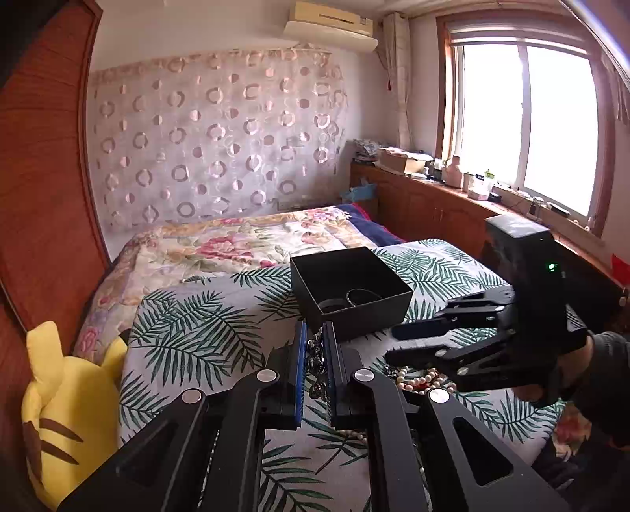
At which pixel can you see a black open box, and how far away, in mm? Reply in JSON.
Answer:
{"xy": [351, 292], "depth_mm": 350}

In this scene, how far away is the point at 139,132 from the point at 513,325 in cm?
228.4

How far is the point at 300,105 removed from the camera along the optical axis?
178.5cm

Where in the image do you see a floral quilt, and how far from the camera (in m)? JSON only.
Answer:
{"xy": [236, 244], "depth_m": 1.163}

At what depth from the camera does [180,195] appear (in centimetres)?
176.9

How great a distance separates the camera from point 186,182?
5.725 feet

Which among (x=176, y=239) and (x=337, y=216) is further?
(x=337, y=216)

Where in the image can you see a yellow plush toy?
(67, 402)

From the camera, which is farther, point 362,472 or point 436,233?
point 436,233

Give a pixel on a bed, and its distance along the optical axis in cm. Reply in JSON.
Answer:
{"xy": [205, 327], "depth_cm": 30.3}

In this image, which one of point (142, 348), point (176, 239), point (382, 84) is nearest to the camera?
point (142, 348)

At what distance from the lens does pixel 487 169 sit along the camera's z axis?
131.9 cm

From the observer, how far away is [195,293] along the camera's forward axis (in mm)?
365

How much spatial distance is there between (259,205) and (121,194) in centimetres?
130.3

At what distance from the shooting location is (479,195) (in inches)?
48.98

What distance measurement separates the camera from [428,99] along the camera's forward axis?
1.61m

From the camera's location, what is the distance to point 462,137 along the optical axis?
1602mm

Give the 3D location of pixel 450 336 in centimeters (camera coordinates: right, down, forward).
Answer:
(19.2, 9.7, 29.6)

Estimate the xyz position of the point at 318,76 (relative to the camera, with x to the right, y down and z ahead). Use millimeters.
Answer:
(33, -1732, 1686)

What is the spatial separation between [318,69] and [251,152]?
101.4 centimetres

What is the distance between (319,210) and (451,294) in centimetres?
127.8
